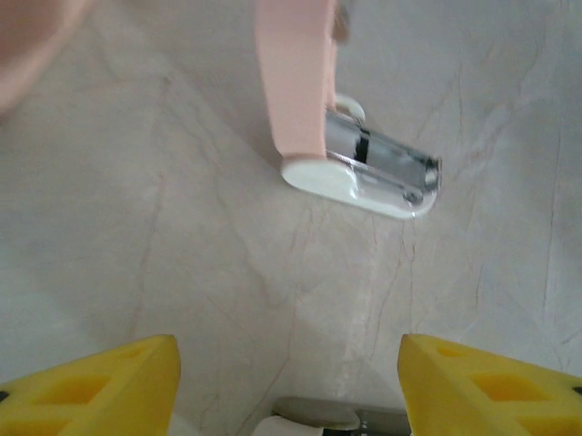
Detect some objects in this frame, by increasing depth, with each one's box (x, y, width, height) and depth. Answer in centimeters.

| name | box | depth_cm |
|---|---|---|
| pink plastic object | [256, 0, 80, 158] | 7.1 |
| pink and white stapler | [256, 0, 185, 219] | 11.8 |

